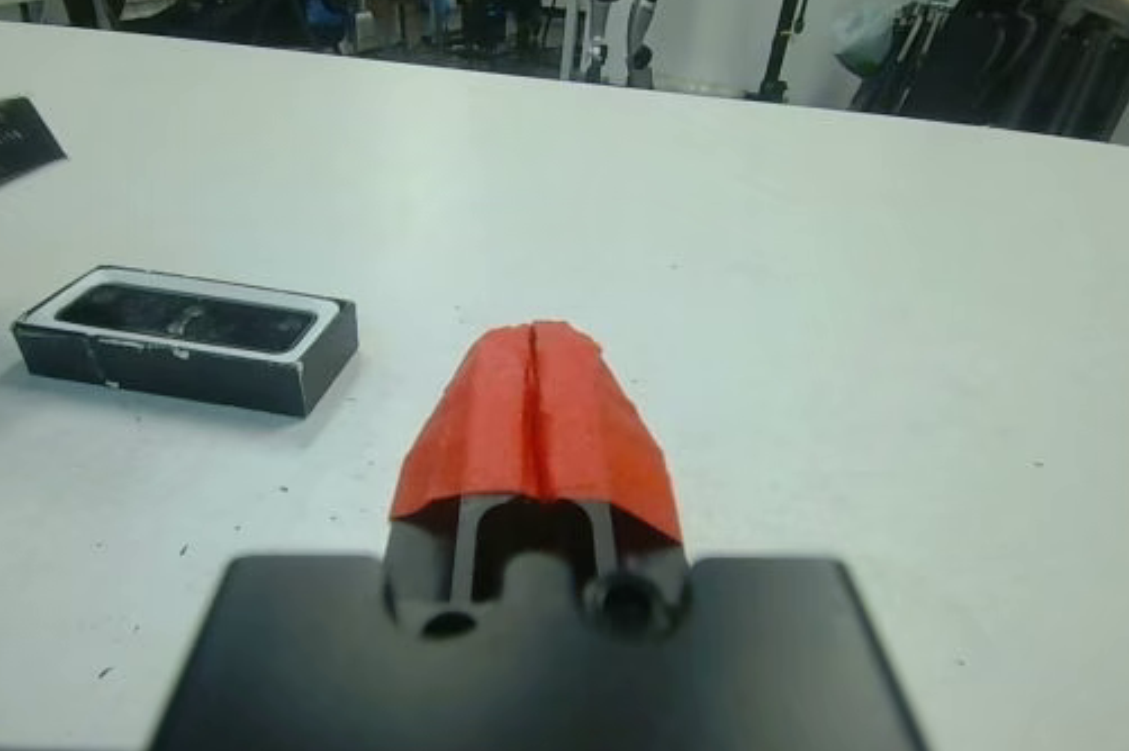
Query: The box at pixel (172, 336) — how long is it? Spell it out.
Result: One hundred eight millimetres.
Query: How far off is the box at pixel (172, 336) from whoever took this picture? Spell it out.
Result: Two hundred twenty-five millimetres.
